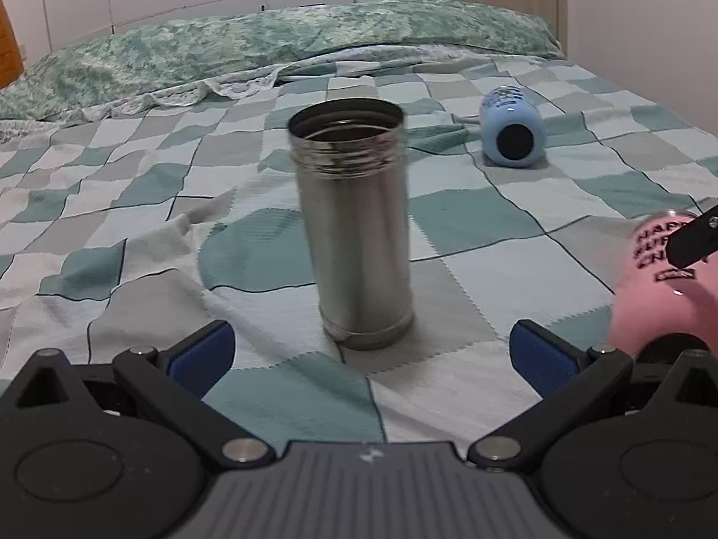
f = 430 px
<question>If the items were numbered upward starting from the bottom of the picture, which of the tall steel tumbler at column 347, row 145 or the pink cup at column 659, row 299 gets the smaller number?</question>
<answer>the pink cup</answer>
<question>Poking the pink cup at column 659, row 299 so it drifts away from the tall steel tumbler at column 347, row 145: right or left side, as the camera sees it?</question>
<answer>left</answer>
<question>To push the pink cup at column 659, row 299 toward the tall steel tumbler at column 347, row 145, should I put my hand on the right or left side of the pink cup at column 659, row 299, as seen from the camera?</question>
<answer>right</answer>
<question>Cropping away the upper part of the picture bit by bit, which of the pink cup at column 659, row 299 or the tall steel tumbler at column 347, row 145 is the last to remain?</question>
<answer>the pink cup</answer>
